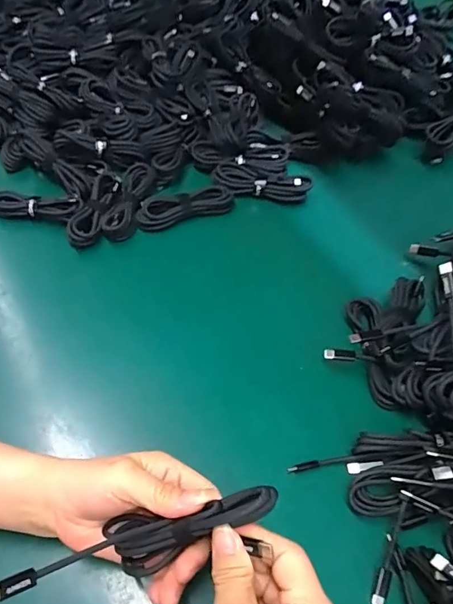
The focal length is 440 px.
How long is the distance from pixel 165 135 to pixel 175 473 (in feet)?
1.44

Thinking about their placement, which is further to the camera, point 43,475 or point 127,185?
point 127,185

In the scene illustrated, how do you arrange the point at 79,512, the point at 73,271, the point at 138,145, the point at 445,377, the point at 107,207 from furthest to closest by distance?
1. the point at 73,271
2. the point at 138,145
3. the point at 107,207
4. the point at 445,377
5. the point at 79,512

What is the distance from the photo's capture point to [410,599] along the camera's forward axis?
290 mm

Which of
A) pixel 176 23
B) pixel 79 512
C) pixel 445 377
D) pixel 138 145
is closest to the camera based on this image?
pixel 79 512

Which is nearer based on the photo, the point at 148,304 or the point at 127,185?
the point at 127,185

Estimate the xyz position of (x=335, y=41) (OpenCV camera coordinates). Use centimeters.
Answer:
(12.3, -30.6, 64.4)

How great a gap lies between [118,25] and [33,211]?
0.33 meters

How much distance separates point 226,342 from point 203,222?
187 mm

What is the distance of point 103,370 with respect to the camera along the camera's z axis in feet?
2.26

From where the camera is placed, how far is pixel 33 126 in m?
0.58

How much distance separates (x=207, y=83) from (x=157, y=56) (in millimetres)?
74

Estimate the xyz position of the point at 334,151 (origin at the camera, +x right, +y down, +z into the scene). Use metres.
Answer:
(0.120, -0.169, 0.597)

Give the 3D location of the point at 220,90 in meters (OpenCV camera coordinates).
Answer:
(-0.017, -0.269, 0.659)

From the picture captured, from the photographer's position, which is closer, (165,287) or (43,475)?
(43,475)

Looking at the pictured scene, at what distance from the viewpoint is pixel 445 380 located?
362mm

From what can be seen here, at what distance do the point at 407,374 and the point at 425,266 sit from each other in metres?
0.17

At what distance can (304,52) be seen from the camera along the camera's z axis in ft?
2.13

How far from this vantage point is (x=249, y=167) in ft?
1.90

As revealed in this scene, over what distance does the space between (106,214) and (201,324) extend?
240 mm

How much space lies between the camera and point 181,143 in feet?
1.93

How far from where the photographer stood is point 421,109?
25.65 inches

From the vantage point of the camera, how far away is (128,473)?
24.5 centimetres
